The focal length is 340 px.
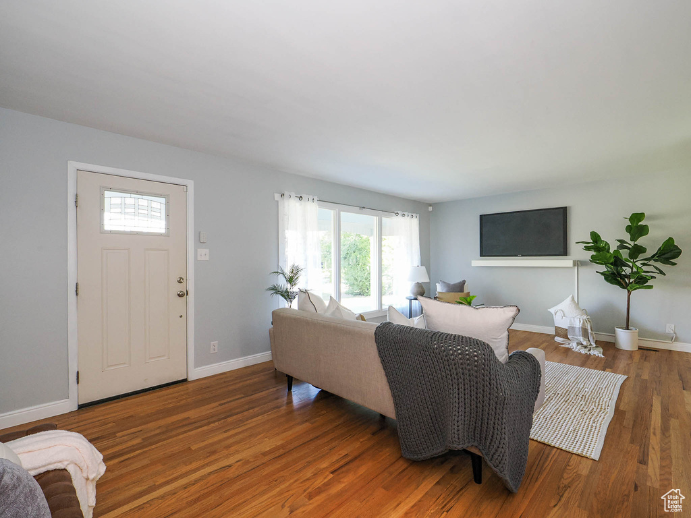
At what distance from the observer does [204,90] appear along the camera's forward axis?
2.31 m

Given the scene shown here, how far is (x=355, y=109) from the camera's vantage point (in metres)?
2.61

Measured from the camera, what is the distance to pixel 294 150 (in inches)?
140

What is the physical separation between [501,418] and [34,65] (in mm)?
3223

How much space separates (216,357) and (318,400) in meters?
1.42

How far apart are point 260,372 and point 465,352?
2644 millimetres

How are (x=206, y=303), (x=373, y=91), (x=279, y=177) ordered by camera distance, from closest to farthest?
(x=373, y=91), (x=206, y=303), (x=279, y=177)

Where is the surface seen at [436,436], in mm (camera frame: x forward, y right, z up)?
(1942, 517, -1006)

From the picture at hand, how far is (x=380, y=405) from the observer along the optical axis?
2293 mm

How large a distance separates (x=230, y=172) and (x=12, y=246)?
1981 millimetres

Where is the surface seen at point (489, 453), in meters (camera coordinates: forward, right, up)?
(1.71, 0.72, -0.97)

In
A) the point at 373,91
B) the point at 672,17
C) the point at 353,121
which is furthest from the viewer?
the point at 353,121

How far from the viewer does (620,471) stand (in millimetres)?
1967

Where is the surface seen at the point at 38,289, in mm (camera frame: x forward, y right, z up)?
(2723, -2438, -244)

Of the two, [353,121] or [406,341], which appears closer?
[406,341]

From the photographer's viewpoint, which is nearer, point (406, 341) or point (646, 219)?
point (406, 341)

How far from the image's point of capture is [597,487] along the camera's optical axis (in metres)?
1.84

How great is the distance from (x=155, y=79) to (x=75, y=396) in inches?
103

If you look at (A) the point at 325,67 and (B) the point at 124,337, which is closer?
(A) the point at 325,67

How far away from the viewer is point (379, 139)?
324 cm

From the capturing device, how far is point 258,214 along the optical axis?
4.13 metres

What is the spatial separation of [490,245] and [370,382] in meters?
4.63

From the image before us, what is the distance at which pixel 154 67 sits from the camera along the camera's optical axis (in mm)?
2033
